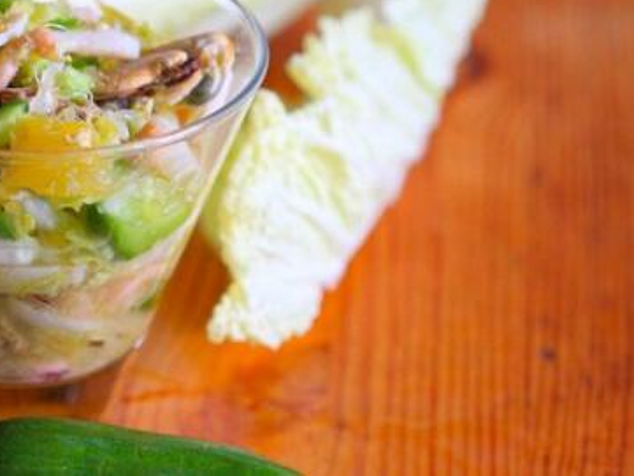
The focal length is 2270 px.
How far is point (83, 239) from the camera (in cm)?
41.9
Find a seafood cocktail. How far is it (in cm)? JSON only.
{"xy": [18, 157], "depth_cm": 40.4}
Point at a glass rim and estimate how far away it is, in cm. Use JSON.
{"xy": [6, 153], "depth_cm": 40.3}
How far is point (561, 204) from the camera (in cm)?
53.8
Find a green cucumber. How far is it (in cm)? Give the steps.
Location: (139, 215)
Edge pixels: (93, 230), (185, 199)
Apparent size = √((185 − 93)² + (230 − 199)²) = 97 px
Real size ≈ 1.8 cm
Distance = focal length × real size ÷ apparent size = 2270 × 1.8 ÷ 97 = 42.1 cm
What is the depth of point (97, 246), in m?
0.422
